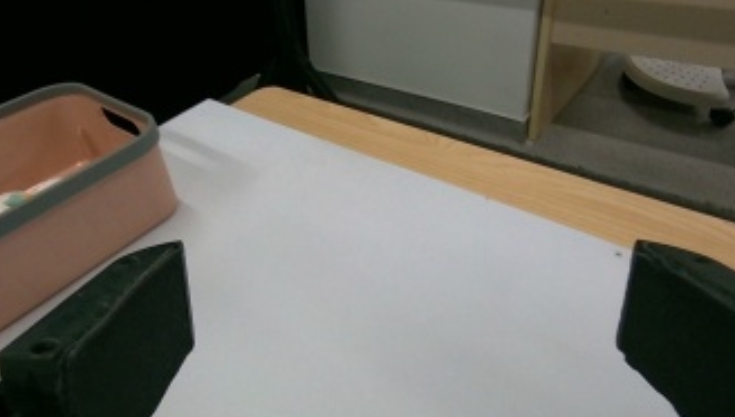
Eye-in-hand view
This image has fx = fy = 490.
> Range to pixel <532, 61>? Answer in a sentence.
It's roughly 140.9 cm from the lens.
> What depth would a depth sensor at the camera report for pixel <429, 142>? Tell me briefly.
Looks like 54.5 cm.
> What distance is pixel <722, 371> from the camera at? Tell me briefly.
7.2 cm from the camera.
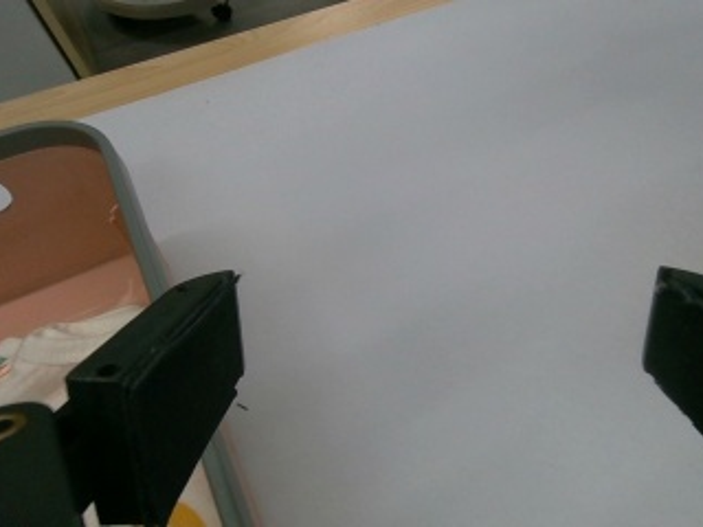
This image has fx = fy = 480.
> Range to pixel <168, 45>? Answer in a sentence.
It's roughly 159.6 cm from the lens.
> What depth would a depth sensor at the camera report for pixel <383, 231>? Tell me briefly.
Looks like 28.8 cm.
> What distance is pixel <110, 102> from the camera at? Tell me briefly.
42.7 cm from the camera.
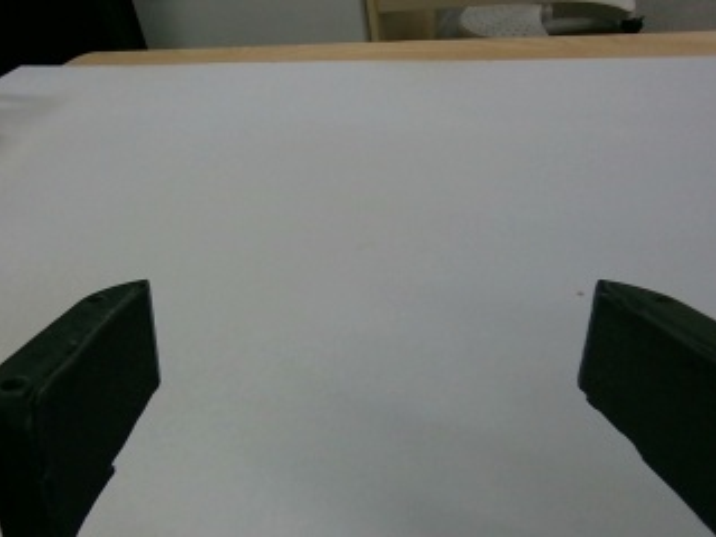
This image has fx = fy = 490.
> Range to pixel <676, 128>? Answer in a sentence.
It's roughly 27.7 cm from the lens.
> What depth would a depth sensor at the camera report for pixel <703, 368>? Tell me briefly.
Looks like 7.1 cm.
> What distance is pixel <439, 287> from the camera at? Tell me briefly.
22.0 cm from the camera.
